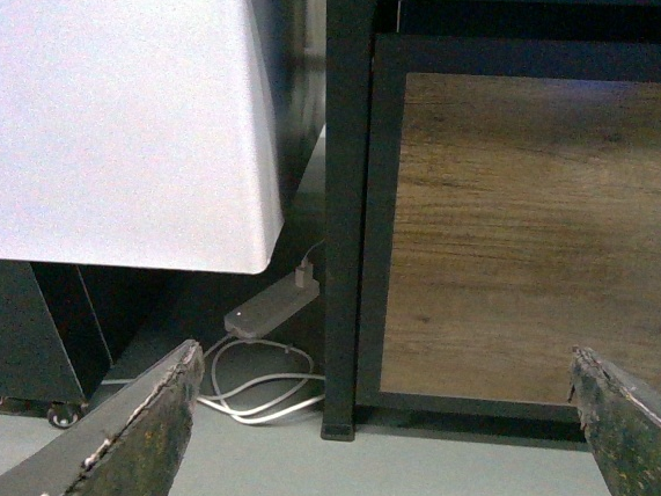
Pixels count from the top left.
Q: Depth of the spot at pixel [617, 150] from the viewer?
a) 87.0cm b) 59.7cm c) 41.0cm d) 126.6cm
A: c)
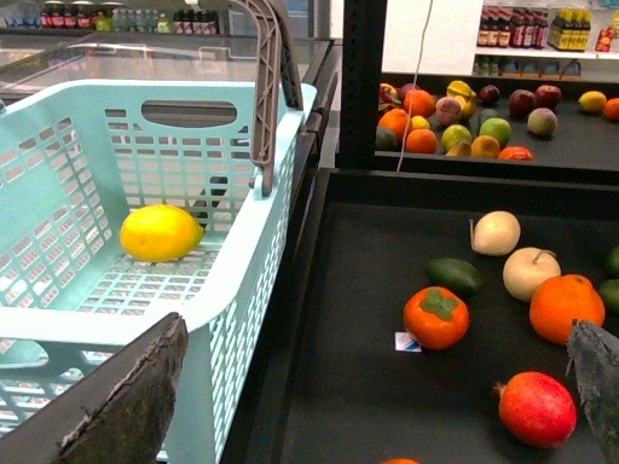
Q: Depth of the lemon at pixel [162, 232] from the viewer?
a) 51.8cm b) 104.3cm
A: a)
